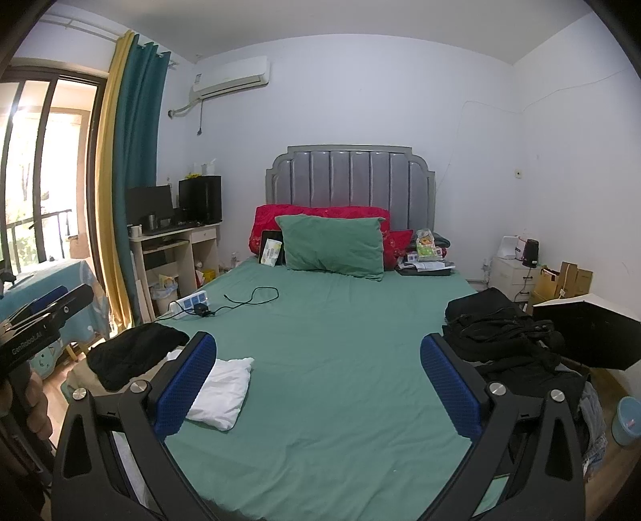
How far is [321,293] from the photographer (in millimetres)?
1185

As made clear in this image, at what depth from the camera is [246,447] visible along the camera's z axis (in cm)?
37.8

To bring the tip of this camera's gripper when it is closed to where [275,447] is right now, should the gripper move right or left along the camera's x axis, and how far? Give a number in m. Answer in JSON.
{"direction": "left", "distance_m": 0.087}

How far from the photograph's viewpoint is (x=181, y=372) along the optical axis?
0.271 ft

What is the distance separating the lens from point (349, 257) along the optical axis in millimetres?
1405

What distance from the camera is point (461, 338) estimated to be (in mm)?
645

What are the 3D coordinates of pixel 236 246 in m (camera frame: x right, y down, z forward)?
(-0.782, -0.188, 2.284)

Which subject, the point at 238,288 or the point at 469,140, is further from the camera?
the point at 469,140

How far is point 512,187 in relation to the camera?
5.702 ft

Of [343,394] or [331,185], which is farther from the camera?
[331,185]

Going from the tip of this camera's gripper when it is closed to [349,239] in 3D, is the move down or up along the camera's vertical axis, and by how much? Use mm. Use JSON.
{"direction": "up", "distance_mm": 187}

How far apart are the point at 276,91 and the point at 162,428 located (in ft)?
8.13

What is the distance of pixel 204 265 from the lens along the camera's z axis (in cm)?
219.9

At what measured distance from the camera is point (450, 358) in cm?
9.3

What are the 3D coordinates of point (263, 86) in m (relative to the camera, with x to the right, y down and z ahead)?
(-0.522, -1.701, 1.855)

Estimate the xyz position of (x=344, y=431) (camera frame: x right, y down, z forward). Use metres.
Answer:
(0.055, 0.346, 0.431)

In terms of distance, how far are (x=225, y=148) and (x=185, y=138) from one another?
57.0 centimetres

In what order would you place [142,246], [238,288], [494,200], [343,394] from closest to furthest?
1. [343,394]
2. [238,288]
3. [142,246]
4. [494,200]

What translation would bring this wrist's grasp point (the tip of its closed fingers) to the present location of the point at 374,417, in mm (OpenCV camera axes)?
(124, 299, 334)

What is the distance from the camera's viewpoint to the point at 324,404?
51.2 centimetres

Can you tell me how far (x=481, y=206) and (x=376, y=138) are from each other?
1129 mm

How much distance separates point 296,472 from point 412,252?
1.47m

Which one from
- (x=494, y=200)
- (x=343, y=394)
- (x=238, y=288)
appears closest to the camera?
(x=343, y=394)

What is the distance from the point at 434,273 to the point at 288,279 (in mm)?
868

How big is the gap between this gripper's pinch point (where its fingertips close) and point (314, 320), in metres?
0.82

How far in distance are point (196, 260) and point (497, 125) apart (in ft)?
10.49

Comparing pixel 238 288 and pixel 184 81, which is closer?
pixel 238 288
